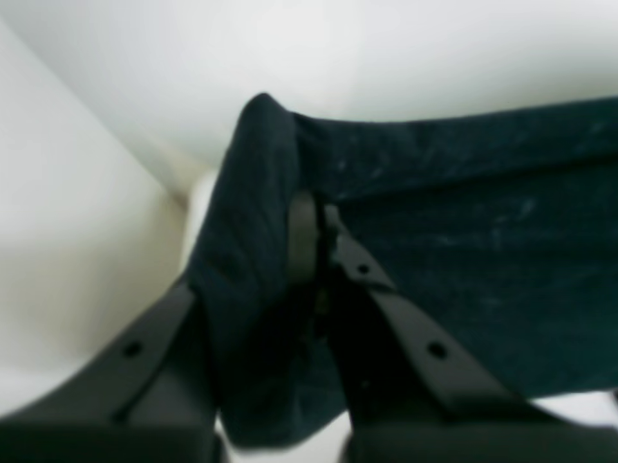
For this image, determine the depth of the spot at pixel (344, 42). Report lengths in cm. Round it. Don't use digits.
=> Forty-eight centimetres
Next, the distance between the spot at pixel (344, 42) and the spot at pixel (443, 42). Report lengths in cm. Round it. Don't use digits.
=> Thirteen centimetres
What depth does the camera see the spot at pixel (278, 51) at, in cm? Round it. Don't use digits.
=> Forty-nine centimetres
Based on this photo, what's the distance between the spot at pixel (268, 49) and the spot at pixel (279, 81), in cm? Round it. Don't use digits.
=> Five centimetres
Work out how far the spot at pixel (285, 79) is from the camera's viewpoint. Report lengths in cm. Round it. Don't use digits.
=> Fifty-three centimetres
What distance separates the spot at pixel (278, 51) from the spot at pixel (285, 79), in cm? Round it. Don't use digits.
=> Four centimetres
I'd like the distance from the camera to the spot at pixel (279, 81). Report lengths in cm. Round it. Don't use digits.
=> Fifty-three centimetres
